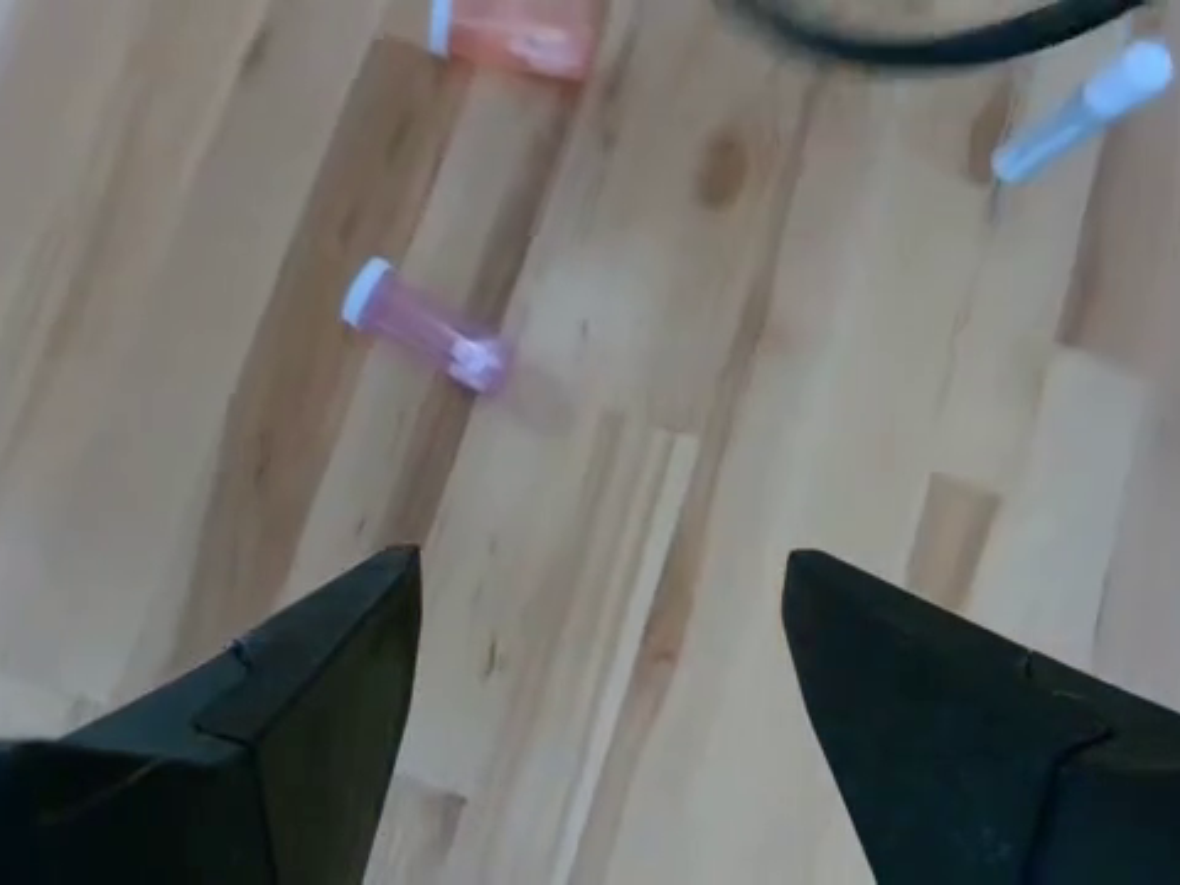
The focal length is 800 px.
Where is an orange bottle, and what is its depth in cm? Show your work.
Position in the image: (532, 47)
Edge pixels: (428, 40), (596, 40)
Size in the image = 596 − 428 = 168 px
Real size ≈ 6.9 cm
Distance = focal length × real size / size in the image = 800 × 6.9 / 168 = 32.9 cm
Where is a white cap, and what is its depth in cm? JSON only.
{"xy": [1134, 82], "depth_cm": 27.4}
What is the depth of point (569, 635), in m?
0.30
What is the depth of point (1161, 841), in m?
0.05
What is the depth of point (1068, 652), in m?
0.32
